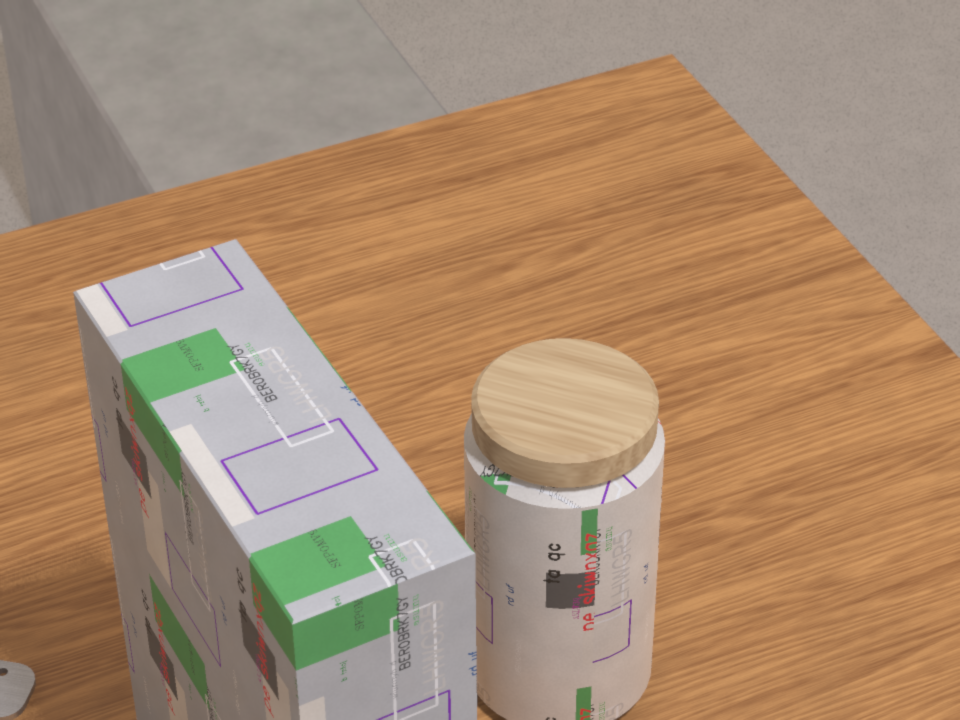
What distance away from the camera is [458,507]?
97.8cm

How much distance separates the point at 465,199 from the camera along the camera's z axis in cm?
113.6

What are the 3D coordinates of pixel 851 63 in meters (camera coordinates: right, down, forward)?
(0.440, -0.351, 2.863)

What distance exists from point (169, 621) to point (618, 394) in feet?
0.562

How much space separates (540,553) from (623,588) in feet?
0.124

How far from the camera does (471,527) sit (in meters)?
0.843

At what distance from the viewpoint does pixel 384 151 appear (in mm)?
1166

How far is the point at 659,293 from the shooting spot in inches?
42.60

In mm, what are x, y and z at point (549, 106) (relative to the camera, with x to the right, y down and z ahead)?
(34, -125, 1194)

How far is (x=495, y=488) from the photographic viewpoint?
2.670 feet

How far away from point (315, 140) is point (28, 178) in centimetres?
58.8

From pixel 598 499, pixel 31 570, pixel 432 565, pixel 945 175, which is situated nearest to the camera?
pixel 432 565

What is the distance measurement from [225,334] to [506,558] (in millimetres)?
160

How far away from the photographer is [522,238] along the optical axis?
111.3 centimetres

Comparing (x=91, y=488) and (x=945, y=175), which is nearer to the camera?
(x=91, y=488)

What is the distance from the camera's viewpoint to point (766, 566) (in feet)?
3.124

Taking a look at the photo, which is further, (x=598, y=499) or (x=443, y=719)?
(x=598, y=499)
